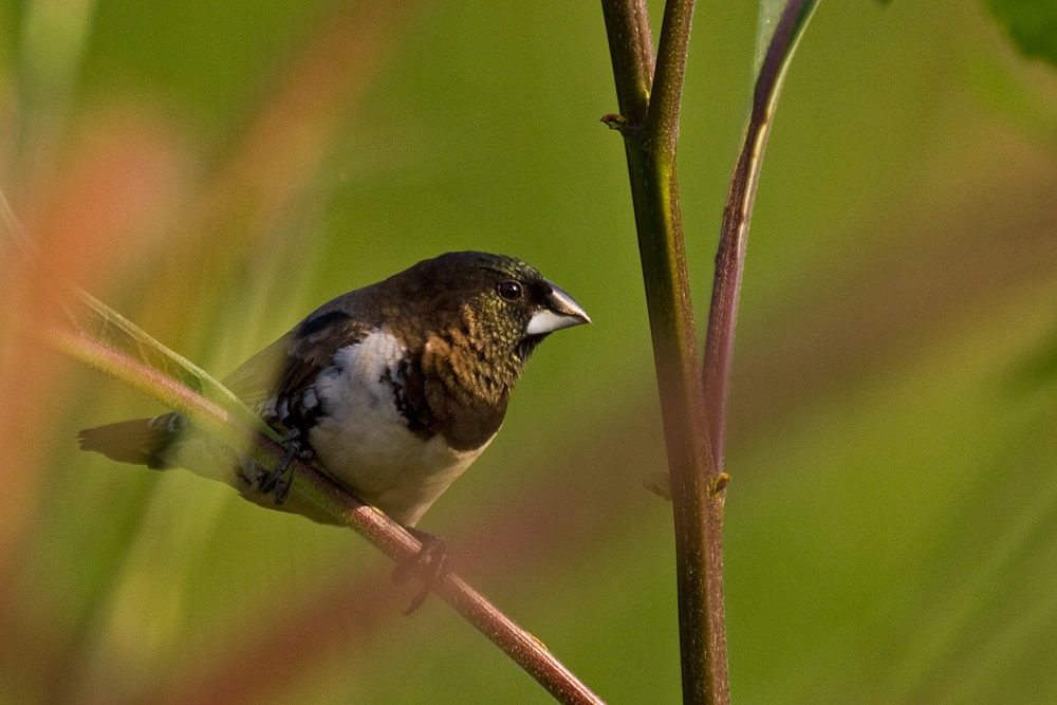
**Which sits further from the lens, the bird perched on branch or the surface at (608, 296)? Tell me briefly.**
the surface at (608, 296)

**Guess how far the surface at (438, 353) is from the lens. In cm, please. Answer in a sentence.**
Its depth is about 30.1 cm.

**Length of the straight line joining the surface at (438, 353) and the surface at (786, 401)? In cm, please. Tell me briefly.**
Somewhere around 8.3 cm.

**the surface at (554, 57) further than 71 cm from cam**
no

**I want to know how far the surface at (786, 401) is from the camera. In cm, please. Answer in a sentence.**
I'd say 23.7 cm.

**Based on this photo, what's the distance between the surface at (554, 57) and the bird perched on branch @ (378, 383)? In cm, please. Tell me briefly.**
About 13.8 cm apart.

